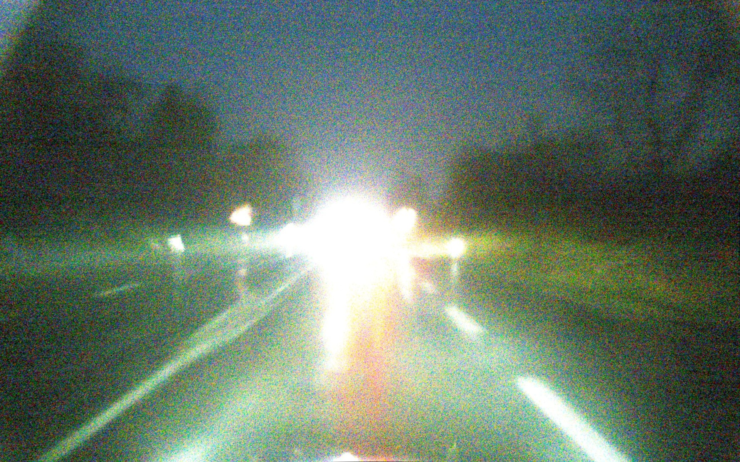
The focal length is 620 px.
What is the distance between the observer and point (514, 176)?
39.1m

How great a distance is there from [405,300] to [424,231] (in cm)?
593

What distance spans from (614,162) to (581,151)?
5.28 metres

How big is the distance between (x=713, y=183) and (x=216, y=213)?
42.0 metres

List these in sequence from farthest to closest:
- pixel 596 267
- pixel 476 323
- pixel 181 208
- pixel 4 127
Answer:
pixel 181 208 → pixel 4 127 → pixel 596 267 → pixel 476 323

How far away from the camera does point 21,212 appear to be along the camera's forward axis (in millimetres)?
26961

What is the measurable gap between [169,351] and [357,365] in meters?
2.23

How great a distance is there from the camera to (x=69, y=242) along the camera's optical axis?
95.5 ft

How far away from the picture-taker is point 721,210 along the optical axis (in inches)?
796

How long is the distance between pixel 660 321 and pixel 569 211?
20.2m

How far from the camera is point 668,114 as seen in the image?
24.6 meters

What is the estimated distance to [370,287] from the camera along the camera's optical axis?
79.5 feet

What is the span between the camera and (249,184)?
2124 inches

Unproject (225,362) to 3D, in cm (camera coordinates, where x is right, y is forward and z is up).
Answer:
(-171, 704, -146)

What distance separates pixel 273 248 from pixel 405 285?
12.0 meters

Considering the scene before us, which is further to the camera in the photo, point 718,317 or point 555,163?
point 555,163

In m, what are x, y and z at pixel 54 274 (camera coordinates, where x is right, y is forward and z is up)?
(-10.57, 20.43, -1.48)

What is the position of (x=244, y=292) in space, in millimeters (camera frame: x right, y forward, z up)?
(-11363, 53989, -5405)

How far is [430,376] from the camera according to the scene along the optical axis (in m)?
6.46

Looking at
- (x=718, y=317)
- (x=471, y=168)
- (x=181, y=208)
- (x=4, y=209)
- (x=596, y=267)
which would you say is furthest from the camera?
(x=181, y=208)

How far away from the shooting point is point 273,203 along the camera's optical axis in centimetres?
5454

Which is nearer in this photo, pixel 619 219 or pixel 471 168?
pixel 619 219

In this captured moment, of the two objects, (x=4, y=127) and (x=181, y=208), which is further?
(x=181, y=208)
